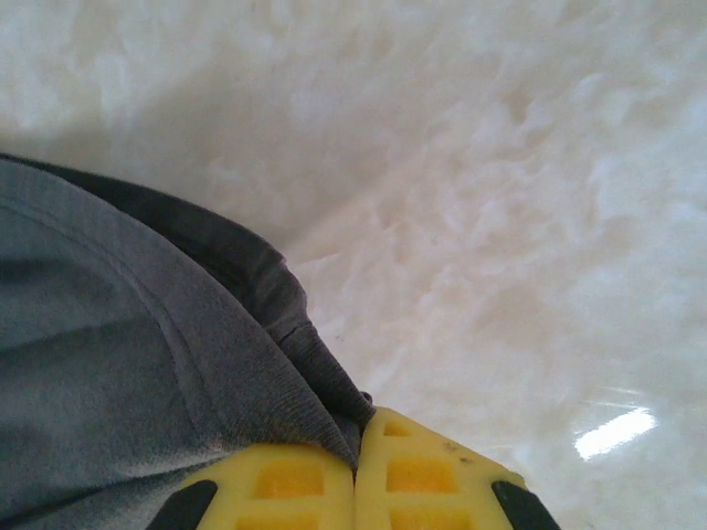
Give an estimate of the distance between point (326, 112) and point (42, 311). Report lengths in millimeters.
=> 144 mm.
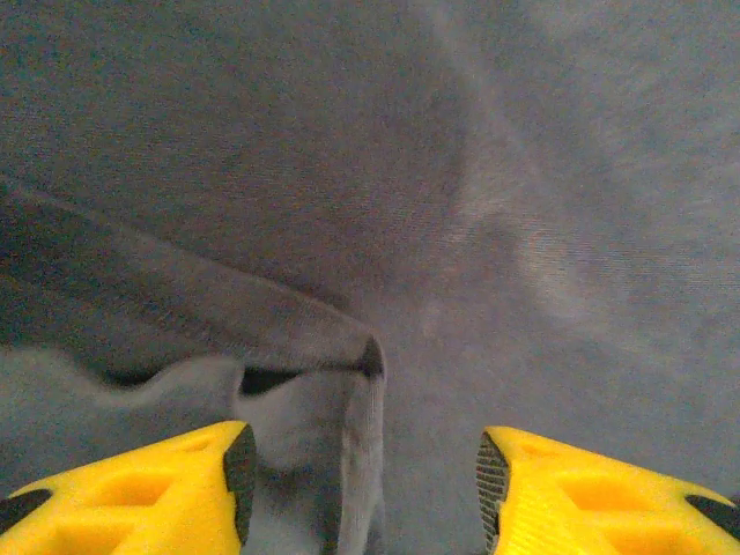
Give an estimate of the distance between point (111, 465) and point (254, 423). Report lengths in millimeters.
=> 68 mm.
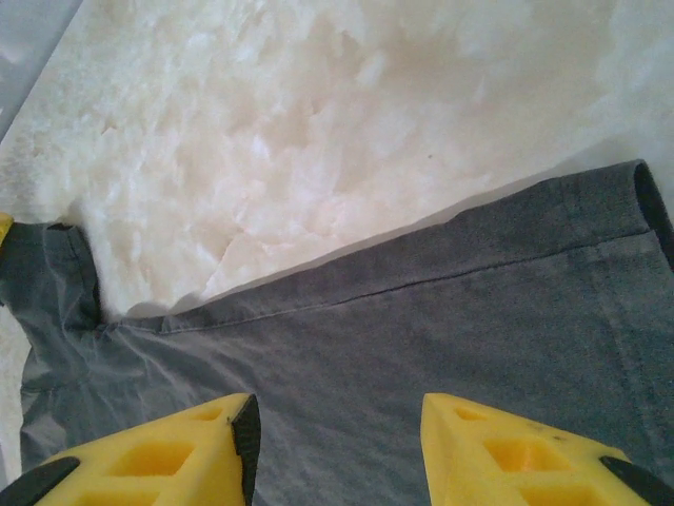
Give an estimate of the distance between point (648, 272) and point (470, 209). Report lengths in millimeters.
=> 64 mm.
